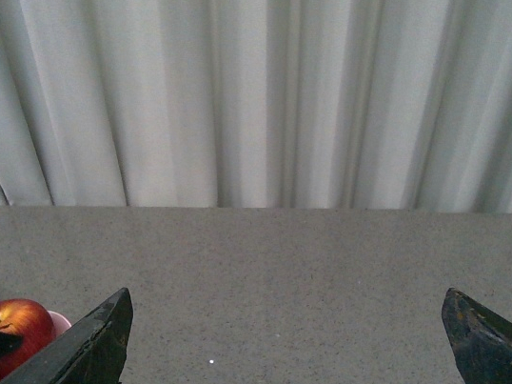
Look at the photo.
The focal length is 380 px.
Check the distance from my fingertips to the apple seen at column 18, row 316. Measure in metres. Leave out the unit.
0.354

